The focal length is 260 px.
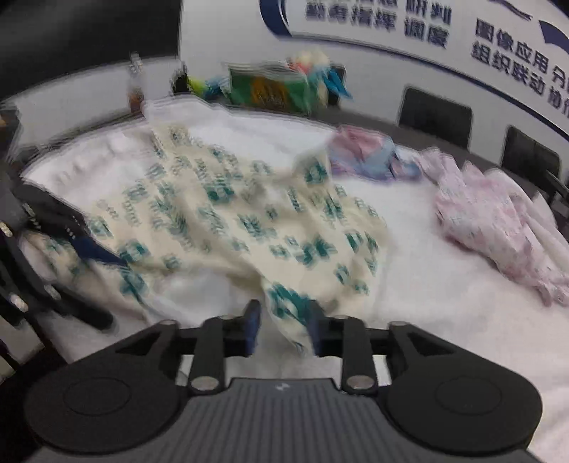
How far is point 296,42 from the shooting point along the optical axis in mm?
2175

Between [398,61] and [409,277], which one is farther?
[398,61]

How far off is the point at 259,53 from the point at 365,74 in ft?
3.830

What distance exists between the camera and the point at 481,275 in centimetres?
25.8

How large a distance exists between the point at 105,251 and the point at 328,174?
0.253 meters

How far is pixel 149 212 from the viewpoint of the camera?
27.9cm

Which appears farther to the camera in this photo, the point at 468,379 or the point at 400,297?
the point at 400,297

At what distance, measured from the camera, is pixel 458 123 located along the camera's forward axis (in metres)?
1.268

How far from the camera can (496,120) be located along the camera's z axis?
1.769 meters

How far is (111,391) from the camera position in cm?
4.5

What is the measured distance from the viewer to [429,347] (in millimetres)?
68

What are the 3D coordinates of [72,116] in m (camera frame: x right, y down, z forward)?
(-1.649, -0.971, 1.390)

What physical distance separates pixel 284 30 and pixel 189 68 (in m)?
1.091

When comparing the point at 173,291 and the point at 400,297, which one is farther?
the point at 400,297

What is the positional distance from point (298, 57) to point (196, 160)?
1.822 metres

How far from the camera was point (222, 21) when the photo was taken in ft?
7.305

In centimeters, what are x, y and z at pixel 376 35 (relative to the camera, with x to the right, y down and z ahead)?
(86.6, -195.8, 184.9)

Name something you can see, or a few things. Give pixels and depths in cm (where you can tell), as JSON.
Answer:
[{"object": "green bag", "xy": [270, 89], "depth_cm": 71.4}, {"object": "cream floral cloth", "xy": [228, 221]}]
